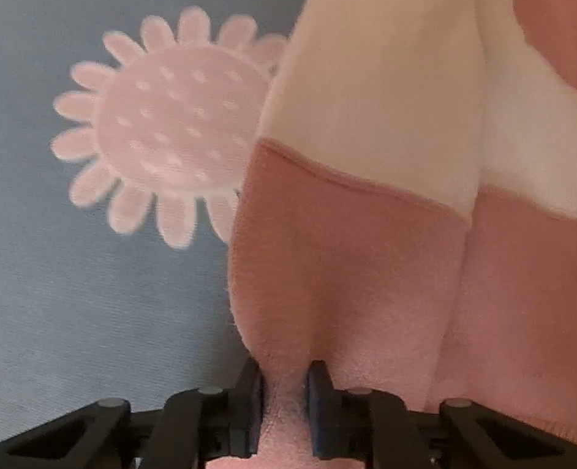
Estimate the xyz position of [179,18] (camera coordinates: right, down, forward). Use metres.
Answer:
(-0.066, -0.133, 0.251)

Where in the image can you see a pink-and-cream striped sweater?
(568, 290)

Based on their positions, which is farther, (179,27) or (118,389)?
(179,27)

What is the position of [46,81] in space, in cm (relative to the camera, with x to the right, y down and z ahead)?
(-14.3, -9.3, 23.4)

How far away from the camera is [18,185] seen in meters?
0.22

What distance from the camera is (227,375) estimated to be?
206 millimetres

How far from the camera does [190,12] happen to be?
0.830ft

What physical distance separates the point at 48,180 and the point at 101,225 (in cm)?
4.2

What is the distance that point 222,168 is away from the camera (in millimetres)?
228

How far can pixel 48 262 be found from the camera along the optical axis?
0.696 ft

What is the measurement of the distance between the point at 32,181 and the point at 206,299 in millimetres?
118

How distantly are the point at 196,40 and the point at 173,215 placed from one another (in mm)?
108

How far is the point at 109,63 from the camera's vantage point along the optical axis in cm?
24.0

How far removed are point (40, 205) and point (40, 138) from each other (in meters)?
0.04

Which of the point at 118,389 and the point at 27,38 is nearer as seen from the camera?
the point at 118,389

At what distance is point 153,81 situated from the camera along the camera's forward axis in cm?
23.8

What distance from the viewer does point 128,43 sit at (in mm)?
245
